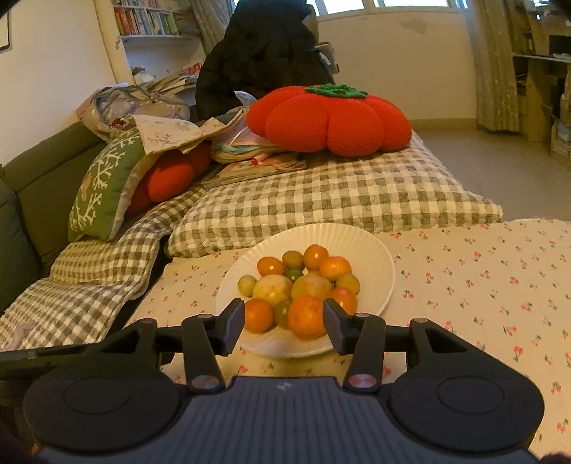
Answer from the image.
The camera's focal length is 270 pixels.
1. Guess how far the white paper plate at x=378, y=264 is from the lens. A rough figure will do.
Its depth is about 29 centimetres.
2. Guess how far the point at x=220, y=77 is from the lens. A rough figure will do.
Its depth is about 103 centimetres.
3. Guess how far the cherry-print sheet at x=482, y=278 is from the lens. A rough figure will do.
Its depth is about 27 centimetres.
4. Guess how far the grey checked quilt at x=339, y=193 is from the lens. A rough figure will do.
Its depth is about 41 centimetres.
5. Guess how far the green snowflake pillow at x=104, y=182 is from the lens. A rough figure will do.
Its depth is about 49 centimetres.
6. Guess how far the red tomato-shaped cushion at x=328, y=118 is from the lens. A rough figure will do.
Its depth is about 45 centimetres.
